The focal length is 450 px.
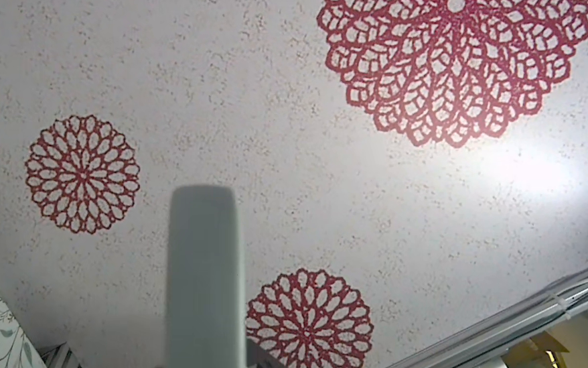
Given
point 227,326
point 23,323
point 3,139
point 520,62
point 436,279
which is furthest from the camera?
point 436,279

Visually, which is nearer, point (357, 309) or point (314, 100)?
point (314, 100)

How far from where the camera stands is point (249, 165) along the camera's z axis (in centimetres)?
67.7

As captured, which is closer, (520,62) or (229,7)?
(229,7)

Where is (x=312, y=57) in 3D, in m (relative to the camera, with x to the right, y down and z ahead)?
(0.021, -0.174, 0.656)

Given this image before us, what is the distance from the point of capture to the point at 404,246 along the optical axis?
76.4 centimetres

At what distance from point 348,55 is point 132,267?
43.7 centimetres

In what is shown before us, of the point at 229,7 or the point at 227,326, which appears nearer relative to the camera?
the point at 227,326

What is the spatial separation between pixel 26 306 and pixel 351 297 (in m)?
0.507

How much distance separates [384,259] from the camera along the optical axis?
2.498ft

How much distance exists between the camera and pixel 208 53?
2.034ft

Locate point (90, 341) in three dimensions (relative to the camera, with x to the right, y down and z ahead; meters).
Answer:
(-0.321, 0.231, 0.685)

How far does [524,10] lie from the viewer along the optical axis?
70.5 centimetres

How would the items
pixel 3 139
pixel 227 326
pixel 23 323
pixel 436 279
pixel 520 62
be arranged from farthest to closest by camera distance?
pixel 436 279 > pixel 520 62 > pixel 23 323 > pixel 3 139 > pixel 227 326

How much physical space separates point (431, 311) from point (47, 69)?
688mm

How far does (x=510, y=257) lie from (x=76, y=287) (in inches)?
26.89

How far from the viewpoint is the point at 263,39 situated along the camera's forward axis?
63.2 cm

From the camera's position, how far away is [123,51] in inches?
23.30

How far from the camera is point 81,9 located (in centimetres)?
56.5

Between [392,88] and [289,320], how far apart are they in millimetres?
370

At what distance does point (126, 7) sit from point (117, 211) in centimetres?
28.0

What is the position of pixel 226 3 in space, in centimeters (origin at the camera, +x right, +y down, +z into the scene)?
(-9.7, -23.9, 60.6)

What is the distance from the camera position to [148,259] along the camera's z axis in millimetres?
671
